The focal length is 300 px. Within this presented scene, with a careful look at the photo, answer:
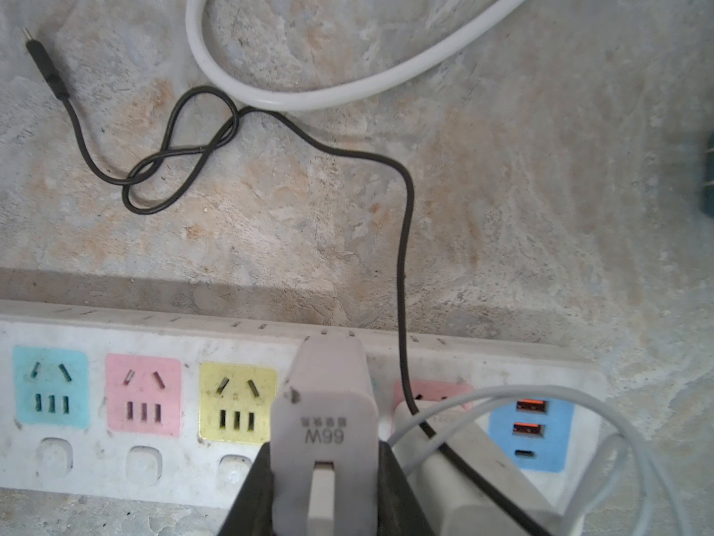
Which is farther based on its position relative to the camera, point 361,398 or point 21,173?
point 21,173

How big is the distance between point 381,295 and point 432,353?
0.039 m

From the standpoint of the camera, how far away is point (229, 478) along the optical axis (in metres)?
0.125

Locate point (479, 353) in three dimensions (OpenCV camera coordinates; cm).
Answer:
(5.1, 3.5, 13.2)

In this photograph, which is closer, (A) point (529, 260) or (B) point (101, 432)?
(B) point (101, 432)

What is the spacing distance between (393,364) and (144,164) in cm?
15.1

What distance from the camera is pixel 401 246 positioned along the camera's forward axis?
15.5 centimetres

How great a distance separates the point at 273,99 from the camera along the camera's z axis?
0.451 ft

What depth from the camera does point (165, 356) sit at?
0.121m

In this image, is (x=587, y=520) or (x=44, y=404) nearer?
(x=44, y=404)

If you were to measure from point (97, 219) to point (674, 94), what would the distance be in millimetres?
283

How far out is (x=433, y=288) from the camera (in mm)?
158

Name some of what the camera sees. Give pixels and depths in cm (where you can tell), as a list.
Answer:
- black cable (404,232)
- white plug (328,408): 7.2 cm
- white power strip (54,460): 11.8 cm

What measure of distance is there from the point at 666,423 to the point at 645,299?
0.064 metres

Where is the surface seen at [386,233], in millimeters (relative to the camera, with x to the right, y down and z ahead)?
(14, -15, 155)

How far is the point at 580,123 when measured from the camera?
0.158 metres

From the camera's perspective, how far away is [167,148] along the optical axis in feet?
0.476

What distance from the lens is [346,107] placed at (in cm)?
15.0
